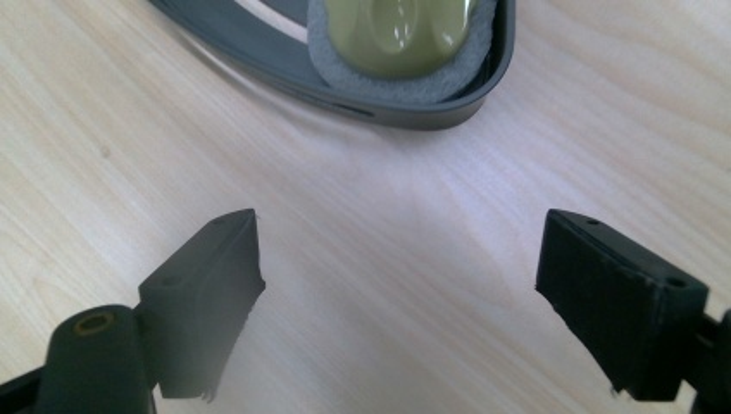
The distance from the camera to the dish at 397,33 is 14.2 centimetres.
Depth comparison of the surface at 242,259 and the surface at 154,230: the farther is the surface at 154,230.
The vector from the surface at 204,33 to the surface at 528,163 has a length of 17.1 centimetres.
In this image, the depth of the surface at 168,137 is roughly 19.5 centimetres.
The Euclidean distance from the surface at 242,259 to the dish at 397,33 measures 10.4 centimetres.
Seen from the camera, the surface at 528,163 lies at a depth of 17.6 centimetres.
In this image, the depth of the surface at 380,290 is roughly 18.4 centimetres.
